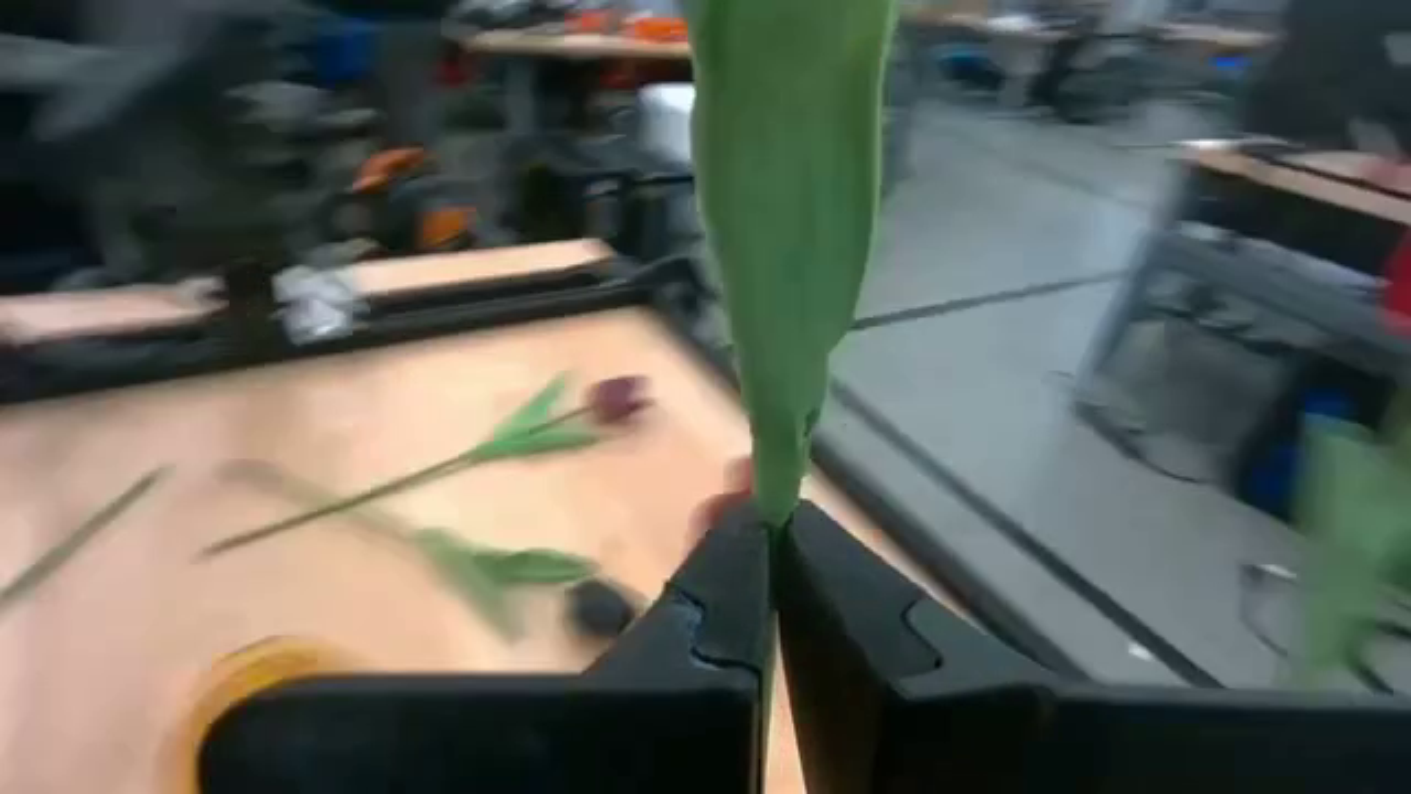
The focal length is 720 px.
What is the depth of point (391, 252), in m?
1.78
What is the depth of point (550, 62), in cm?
311.8
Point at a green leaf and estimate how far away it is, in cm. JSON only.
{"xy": [532, 565], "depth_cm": 46.2}
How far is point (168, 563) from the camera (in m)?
0.43
